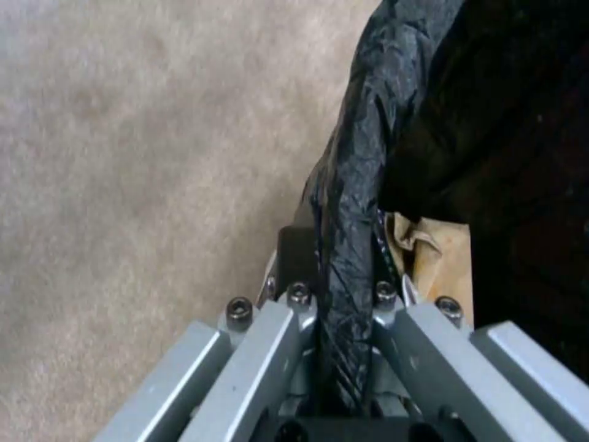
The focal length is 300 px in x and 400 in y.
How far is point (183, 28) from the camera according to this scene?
0.38 meters

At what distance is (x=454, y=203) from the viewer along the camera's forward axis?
25.4cm

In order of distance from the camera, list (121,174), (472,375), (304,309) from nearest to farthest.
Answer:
(472,375) → (304,309) → (121,174)

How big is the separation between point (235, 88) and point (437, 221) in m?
0.27

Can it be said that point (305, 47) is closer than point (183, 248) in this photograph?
No

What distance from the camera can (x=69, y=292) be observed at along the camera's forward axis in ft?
0.93

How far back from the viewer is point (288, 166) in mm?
394

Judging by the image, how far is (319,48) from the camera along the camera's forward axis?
44.8cm

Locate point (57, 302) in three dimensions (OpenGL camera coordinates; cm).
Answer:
(-22.5, -5.8, -28.0)

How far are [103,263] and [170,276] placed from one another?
0.07 metres

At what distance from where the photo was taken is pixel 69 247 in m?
0.29

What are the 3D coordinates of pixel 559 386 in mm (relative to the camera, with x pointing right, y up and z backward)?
(58, -27, -65)

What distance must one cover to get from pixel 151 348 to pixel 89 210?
0.408 feet

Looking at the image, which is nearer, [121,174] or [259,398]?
[259,398]

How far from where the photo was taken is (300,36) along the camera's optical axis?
0.44 meters

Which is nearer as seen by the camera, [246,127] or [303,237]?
[303,237]

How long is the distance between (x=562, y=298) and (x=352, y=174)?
212 mm

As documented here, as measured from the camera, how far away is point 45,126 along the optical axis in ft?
0.99

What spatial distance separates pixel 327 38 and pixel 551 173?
0.34 metres

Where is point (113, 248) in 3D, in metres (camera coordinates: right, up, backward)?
(-0.186, -0.022, -0.304)

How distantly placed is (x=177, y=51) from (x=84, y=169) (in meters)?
0.15

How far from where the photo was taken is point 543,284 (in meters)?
0.22

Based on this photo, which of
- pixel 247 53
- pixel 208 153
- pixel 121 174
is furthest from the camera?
pixel 247 53
